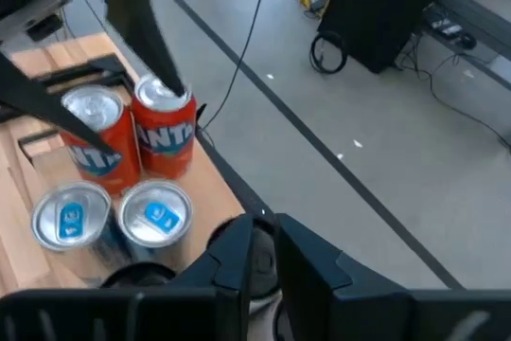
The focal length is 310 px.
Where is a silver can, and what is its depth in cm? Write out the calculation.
Pixel: (156, 208)
Endpoints: (118, 216), (188, 228)
Apparent span = √((188 − 118)² + (228 − 216)²) = 71 px
Actual span ≈ 4.8 cm
Distance = focal length × actual span / apparent span = 310 × 4.8 / 71 = 21.0 cm
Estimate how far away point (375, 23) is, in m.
2.048
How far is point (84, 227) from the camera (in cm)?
20.5
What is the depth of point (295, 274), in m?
0.081
